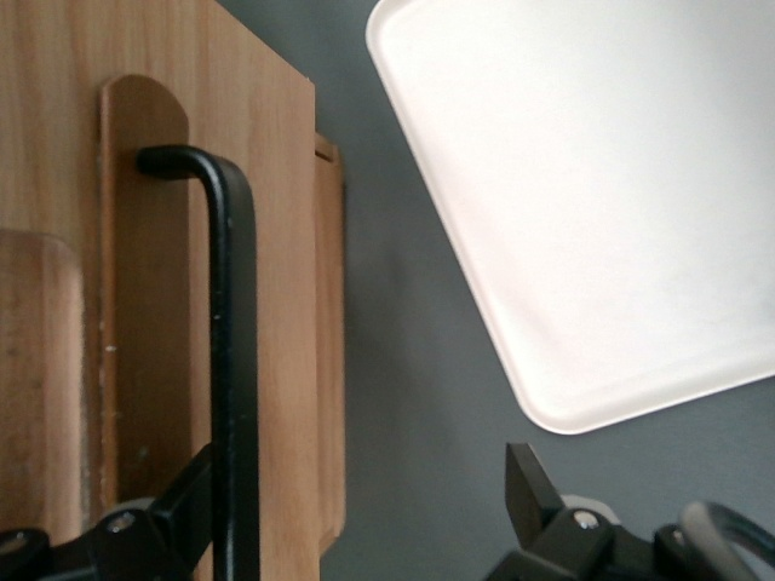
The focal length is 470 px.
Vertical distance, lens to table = 37.7 centimetres.
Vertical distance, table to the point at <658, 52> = 0.0 centimetres.
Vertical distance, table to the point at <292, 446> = 19.5 centimetres.
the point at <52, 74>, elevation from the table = 29.0 centimetres.
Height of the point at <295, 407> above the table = 19.0 centimetres.
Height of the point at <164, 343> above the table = 26.2 centimetres.
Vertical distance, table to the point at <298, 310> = 18.2 centimetres.
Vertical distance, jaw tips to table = 23.6 centimetres.
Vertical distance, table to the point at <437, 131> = 0.0 centimetres.
